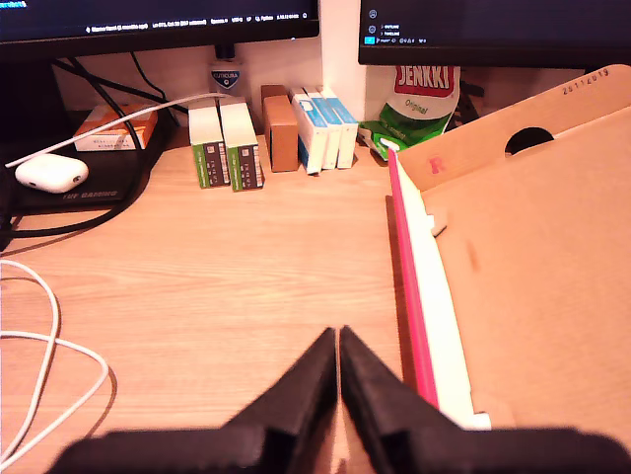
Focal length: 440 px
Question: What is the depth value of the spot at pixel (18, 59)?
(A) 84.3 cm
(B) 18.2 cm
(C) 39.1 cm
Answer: (C)

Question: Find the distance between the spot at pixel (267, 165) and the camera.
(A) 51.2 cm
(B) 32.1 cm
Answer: (A)

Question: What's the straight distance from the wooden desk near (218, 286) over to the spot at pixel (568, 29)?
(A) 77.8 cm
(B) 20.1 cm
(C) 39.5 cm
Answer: (C)

